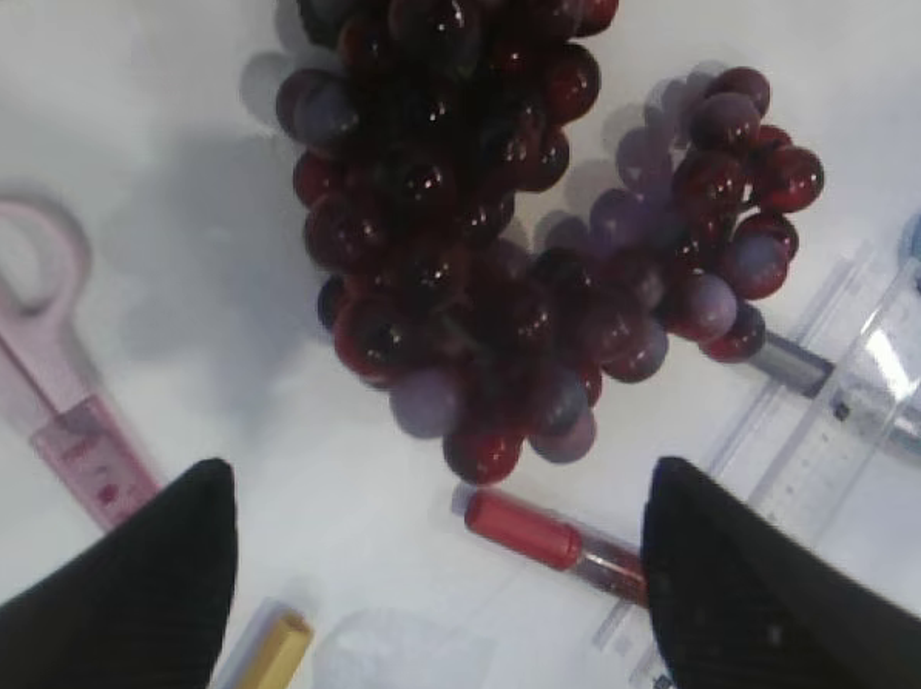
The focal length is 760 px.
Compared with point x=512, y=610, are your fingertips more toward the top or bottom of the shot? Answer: top
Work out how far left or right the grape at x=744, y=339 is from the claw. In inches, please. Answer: right: 3.3
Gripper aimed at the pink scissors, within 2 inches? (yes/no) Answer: no
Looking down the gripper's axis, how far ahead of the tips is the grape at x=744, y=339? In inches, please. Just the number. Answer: 3.7
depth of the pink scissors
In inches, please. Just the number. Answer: 7.2
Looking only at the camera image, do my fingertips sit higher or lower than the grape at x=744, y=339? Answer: lower
